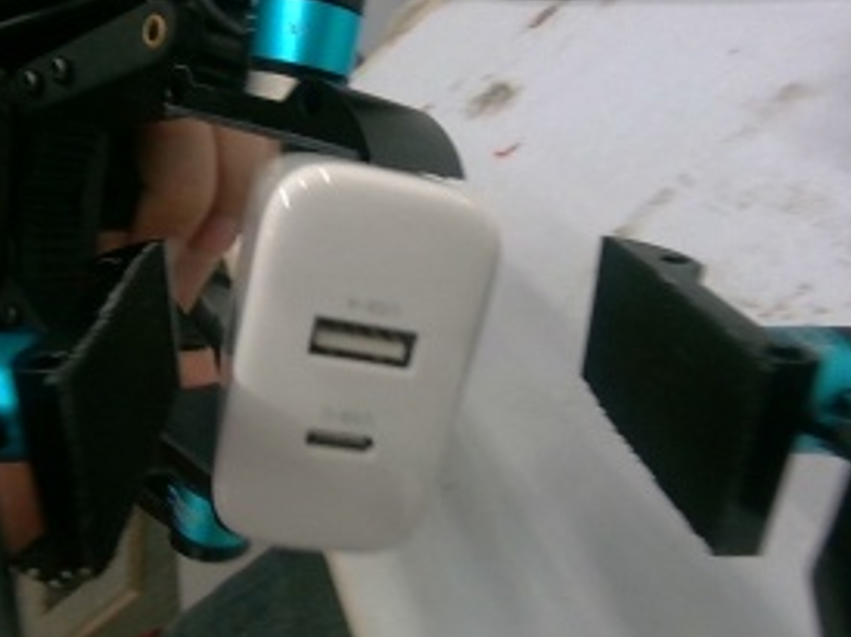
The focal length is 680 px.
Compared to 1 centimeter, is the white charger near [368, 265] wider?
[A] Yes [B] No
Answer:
[A]
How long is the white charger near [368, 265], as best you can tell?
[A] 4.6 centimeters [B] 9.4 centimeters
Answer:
[A]
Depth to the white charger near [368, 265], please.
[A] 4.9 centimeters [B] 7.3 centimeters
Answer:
[B]
